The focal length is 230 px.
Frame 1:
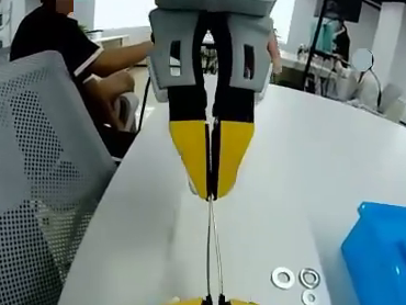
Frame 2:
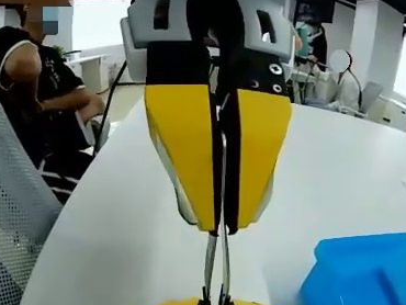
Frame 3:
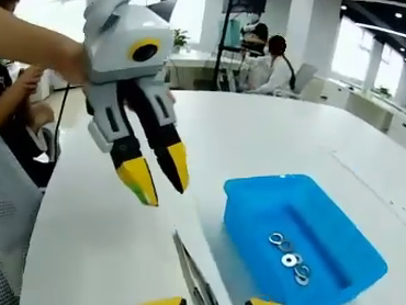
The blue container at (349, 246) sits 20.1 centimetres from the camera.
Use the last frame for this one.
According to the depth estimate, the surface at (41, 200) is 27.5 centimetres from the camera.
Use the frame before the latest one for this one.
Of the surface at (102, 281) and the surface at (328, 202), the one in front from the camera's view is the surface at (102, 281).
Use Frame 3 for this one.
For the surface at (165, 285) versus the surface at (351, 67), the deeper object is the surface at (351, 67).
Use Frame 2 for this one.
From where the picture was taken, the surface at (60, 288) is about 14.1 centimetres away.
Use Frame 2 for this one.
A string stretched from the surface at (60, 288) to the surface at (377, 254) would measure 28.0 centimetres.
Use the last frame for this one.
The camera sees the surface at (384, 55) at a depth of 422.5 centimetres.
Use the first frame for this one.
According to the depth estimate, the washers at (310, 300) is 13.7 centimetres from the camera.
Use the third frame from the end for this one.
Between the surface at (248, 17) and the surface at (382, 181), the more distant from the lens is the surface at (382, 181).
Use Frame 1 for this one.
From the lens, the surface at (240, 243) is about 18.4 centimetres away.
